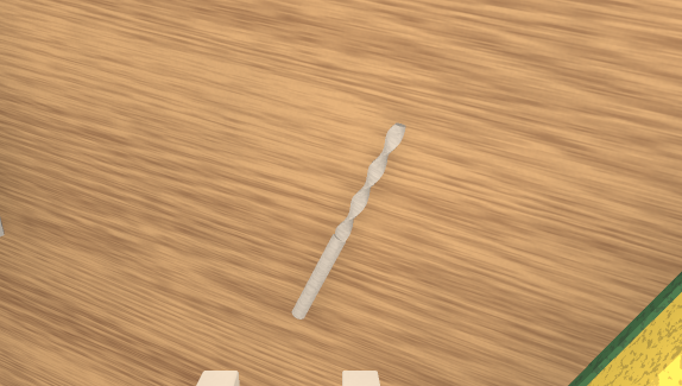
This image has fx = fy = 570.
Prompt: How far into the scene is pixel 226,201, counting from the camera? Use a full sentence.
Response: From the viewpoint of this photo, pixel 226,201 is 5.9 inches away.

Prompt: From this vantage point, how far off is pixel 439,385? Use a full sentence.
Response: From where the picture was taken, pixel 439,385 is about 5.6 inches away.

Prompt: Pixel 86,171 — depth? Use a full sentence.
Response: From the lens, pixel 86,171 is about 6.5 inches away.

Prompt: Range to pixel 611,76? Use a full sentence.
Response: Pixel 611,76 sits 4.3 inches from the camera.

Prompt: Which is more close to camera, pixel 656,1 or pixel 147,213? Use a full sentence.
Response: From the camera's viewpoint, the closer of pixel 656,1 and pixel 147,213 is pixel 656,1.

Prompt: distance pixel 439,385 and pixel 436,17
Use a full sentence.
Response: The real-world distance between pixel 439,385 and pixel 436,17 is approximately 3.4 inches.

